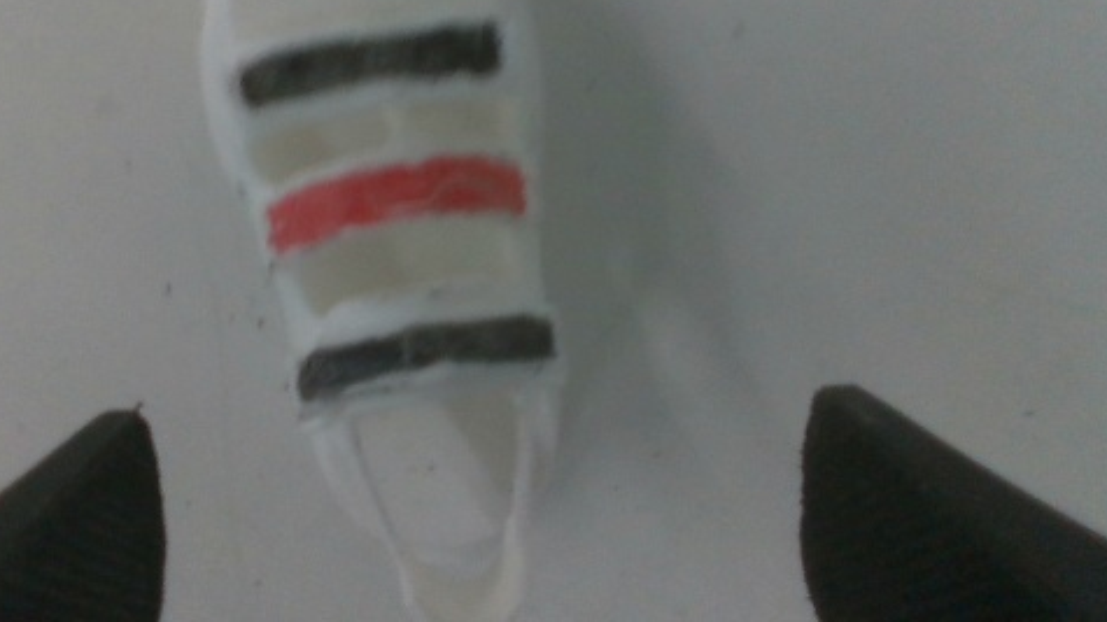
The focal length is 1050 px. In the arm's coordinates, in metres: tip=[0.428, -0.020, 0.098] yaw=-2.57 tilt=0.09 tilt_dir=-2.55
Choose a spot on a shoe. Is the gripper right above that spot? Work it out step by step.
Shoe: at (395, 287)
Spot straight below the gripper: (454, 273)
Gap right in the image ~ -0.010 m
Gap up in the image ~ -0.002 m
Image right, in the arm's axes = (cos(yaw), sin(yaw)) = (cos(-2.57), sin(-2.57)) = (-0.841, -0.541)
Image up, in the arm's axes = (-sin(yaw), cos(yaw)) = (0.541, -0.841)
Move = gap right * image right + gap up * image up = -0.010 * (-0.841, -0.541) + (-0.002) * (0.541, -0.841) = (0.007, 0.007) m
Goal = tip + move = (0.428, -0.020) + (0.007, 0.007) = (0.435, -0.013) m
Distance to move = sqrt(0.007**2 + 0.007**2) = 0.010 m
Lined up (within 0.02 m)? 0.010 < 0.02, so yes
